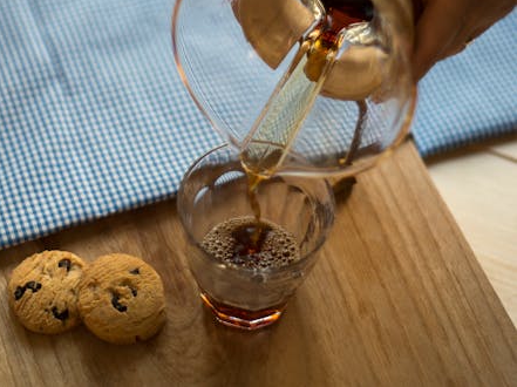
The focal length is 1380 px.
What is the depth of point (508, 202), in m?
0.811
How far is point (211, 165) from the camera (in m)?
0.724
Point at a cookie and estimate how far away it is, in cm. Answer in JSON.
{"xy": [122, 299], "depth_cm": 70.2}
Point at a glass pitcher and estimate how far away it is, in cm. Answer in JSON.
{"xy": [324, 17], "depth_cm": 64.9}
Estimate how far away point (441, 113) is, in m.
0.835
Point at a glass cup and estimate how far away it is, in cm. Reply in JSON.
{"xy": [250, 236], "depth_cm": 74.1}
